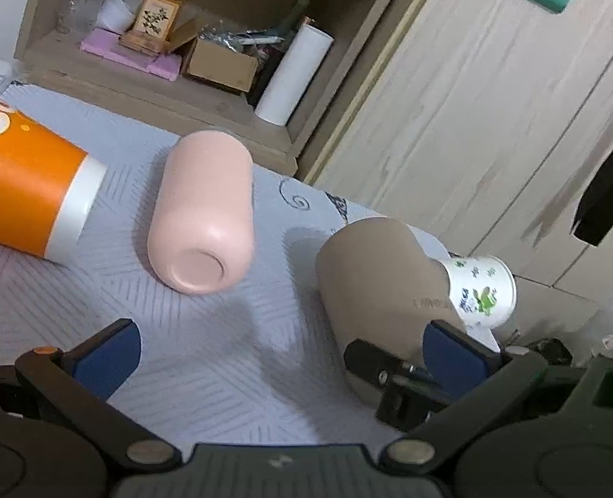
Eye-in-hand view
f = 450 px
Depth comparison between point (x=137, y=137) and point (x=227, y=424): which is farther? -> Point (x=137, y=137).
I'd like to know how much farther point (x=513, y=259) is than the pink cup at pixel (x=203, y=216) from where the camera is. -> Approx. 677 mm.
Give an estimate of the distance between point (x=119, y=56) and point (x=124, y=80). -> Approx. 66 mm.
